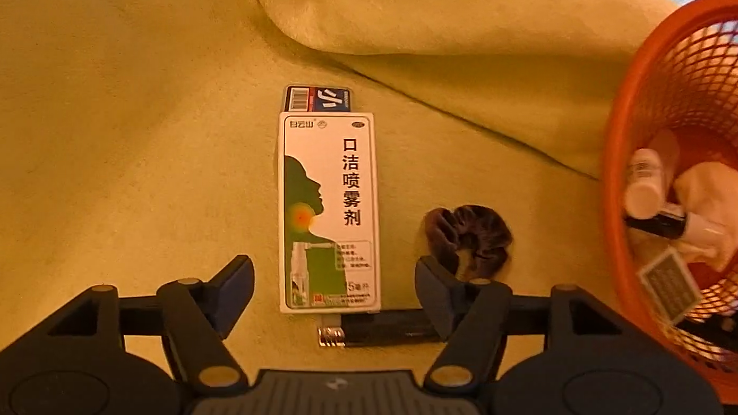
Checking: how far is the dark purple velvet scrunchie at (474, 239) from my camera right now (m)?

The depth is 0.241m.

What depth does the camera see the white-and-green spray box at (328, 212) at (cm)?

Approximately 22.1cm.

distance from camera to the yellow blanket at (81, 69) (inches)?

The yellow blanket at (81, 69) sits about 8.0in away.

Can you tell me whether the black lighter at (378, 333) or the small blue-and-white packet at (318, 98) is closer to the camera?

The black lighter is nearer.

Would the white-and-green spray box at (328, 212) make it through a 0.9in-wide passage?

Nope

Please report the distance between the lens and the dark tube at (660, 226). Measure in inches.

About 8.0in from the camera.

